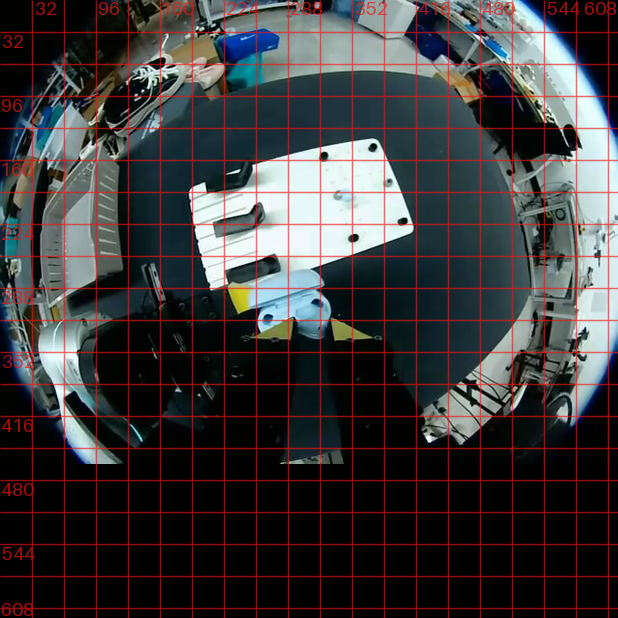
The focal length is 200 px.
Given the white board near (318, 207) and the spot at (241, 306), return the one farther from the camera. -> the white board near (318, 207)
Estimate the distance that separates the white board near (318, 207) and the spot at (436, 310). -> 25.6 cm
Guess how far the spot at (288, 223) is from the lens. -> 25.9 cm
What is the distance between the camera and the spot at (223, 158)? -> 26.7 cm
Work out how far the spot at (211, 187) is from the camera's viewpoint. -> 23.0 cm
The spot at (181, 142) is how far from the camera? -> 26.3 cm
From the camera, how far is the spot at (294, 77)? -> 29.5 cm
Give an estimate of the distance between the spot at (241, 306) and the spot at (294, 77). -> 39.7 cm
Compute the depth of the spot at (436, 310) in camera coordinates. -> 28.2 cm
